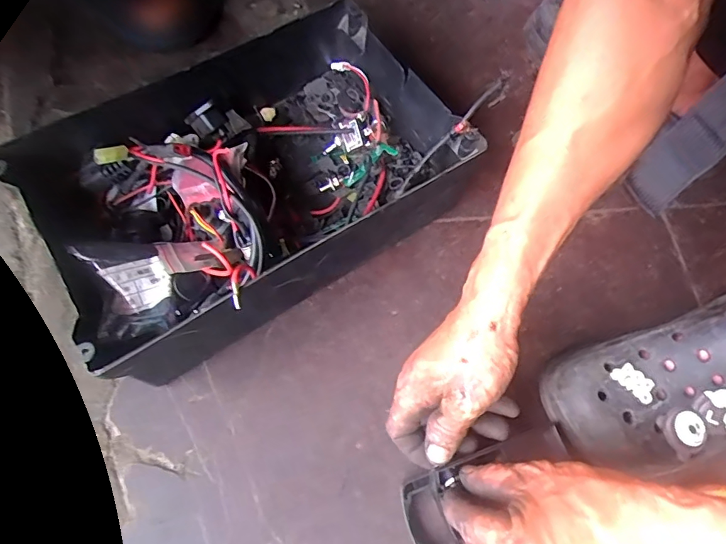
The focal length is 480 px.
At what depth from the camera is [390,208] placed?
0.364m

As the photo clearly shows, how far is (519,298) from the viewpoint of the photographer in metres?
0.302

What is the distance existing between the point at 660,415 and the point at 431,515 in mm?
176

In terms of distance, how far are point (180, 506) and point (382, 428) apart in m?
0.157

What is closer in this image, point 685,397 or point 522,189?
point 522,189

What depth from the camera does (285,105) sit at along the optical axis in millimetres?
499

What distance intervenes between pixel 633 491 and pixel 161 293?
0.331m

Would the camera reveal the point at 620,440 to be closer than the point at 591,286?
Yes

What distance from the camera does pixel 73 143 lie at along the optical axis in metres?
0.400

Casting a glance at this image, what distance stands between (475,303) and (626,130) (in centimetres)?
13.6

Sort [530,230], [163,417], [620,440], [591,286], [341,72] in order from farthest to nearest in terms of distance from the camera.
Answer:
[341,72]
[591,286]
[163,417]
[620,440]
[530,230]

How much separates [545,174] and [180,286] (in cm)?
26.0

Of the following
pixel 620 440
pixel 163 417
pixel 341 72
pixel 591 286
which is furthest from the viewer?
pixel 341 72

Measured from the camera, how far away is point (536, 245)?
11.73 inches

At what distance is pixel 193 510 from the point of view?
347mm

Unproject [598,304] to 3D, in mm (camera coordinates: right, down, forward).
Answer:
(210, 29, 426)

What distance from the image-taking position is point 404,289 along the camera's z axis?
423 millimetres

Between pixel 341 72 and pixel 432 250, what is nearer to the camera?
pixel 432 250

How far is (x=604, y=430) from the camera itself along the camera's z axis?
334 mm

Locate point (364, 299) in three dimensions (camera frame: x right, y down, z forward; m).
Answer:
(0.001, 0.024, 0.419)

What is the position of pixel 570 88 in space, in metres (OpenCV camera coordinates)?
(0.121, -0.106, 0.277)

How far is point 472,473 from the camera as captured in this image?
0.322 m

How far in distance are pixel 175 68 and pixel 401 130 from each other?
269 millimetres
